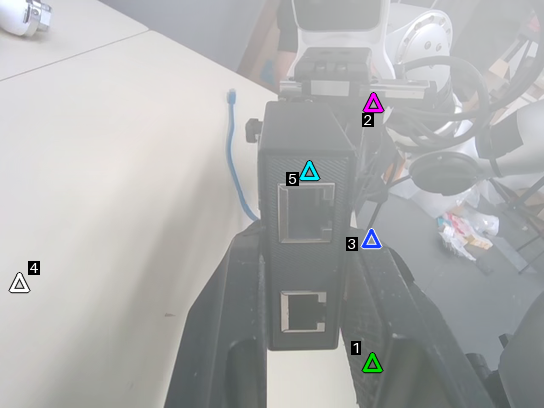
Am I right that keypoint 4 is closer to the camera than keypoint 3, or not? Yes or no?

no

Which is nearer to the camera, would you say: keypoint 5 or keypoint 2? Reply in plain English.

Going with keypoint 5.

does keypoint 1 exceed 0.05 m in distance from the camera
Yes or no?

yes

